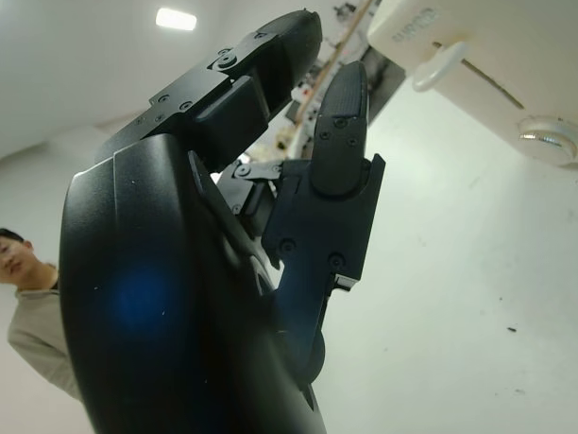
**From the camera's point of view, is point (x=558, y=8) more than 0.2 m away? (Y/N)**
N

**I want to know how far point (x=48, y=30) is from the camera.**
2.127 m

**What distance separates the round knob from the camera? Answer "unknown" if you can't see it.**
0.158 m

